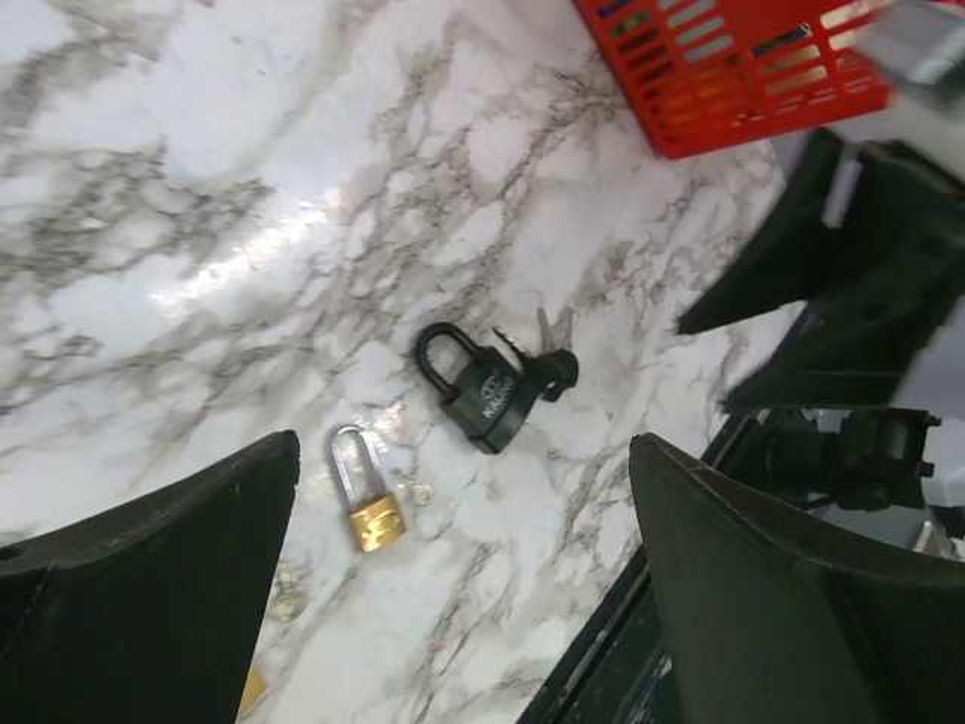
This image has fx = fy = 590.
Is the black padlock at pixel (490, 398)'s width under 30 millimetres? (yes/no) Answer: no
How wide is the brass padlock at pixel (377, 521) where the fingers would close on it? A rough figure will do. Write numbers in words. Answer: twenty-five millimetres
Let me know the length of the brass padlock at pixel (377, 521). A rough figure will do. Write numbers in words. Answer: seventy-three millimetres
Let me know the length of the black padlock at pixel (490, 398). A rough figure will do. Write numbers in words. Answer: eighty-nine millimetres
